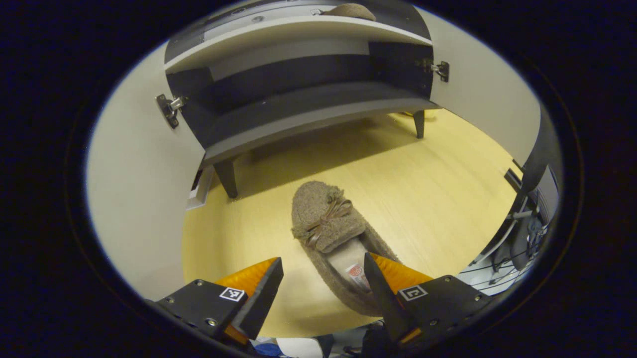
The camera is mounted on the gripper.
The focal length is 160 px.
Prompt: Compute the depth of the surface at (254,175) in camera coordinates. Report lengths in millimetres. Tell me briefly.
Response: From the lens, the surface at (254,175) is about 288 mm away.

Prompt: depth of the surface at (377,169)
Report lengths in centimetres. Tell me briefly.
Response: From where the picture was taken, the surface at (377,169) is about 25.8 cm away.

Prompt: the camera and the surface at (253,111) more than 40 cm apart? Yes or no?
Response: no

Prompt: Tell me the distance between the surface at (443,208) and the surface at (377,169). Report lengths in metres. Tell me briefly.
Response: The estimated distance from the surface at (377,169) to the surface at (443,208) is 0.134 m.

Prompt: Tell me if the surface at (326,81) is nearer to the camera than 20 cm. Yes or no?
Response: no

